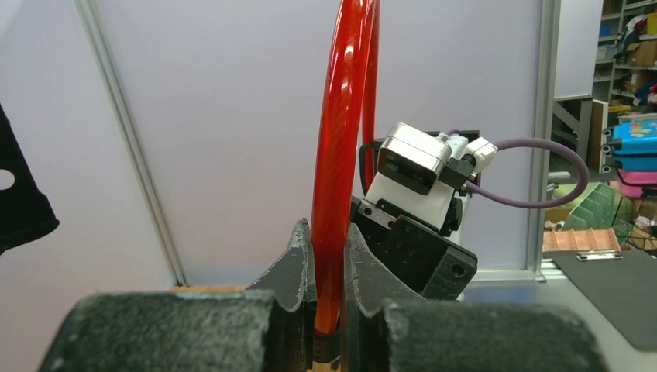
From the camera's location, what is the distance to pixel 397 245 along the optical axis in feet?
0.771

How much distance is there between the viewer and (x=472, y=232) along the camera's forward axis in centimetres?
84.7

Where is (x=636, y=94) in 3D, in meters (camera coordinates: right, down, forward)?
(4.265, -1.334, 4.683)

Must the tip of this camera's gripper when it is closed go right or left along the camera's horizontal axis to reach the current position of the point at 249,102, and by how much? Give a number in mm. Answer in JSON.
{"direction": "left", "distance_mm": 210}

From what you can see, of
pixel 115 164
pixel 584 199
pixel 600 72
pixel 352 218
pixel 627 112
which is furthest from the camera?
pixel 600 72

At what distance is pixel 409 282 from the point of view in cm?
23.6

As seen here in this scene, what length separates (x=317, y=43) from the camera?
0.753m

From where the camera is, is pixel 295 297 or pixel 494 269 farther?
pixel 494 269

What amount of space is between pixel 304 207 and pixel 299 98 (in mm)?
283

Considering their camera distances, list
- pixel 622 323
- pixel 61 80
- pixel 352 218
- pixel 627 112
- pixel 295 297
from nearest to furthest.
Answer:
1. pixel 295 297
2. pixel 352 218
3. pixel 622 323
4. pixel 61 80
5. pixel 627 112

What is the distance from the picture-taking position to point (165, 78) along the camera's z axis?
0.841 meters

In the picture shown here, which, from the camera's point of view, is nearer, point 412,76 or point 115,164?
point 412,76

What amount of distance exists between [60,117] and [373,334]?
0.939 metres

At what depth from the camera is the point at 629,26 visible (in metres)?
4.707

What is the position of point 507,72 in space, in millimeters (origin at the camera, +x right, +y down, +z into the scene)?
(365, -248, 705)

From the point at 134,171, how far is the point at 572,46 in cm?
397.9

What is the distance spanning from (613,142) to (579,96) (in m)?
1.470

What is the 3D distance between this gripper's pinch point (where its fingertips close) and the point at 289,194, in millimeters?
757

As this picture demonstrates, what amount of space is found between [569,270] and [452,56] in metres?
0.596

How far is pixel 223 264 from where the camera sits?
1020 mm

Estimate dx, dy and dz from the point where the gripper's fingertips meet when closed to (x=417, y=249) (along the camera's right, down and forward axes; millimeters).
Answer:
(58, 24, 82)

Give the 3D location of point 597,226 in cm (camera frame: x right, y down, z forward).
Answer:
(138.6, 19.7, 174.6)

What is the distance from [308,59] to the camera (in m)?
0.768

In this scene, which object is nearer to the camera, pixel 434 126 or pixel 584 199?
pixel 434 126

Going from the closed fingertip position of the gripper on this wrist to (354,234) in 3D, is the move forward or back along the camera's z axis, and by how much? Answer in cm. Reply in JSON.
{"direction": "back", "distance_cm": 2.4}

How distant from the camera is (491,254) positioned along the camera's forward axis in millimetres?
859

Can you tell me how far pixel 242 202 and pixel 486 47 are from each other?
0.706 metres
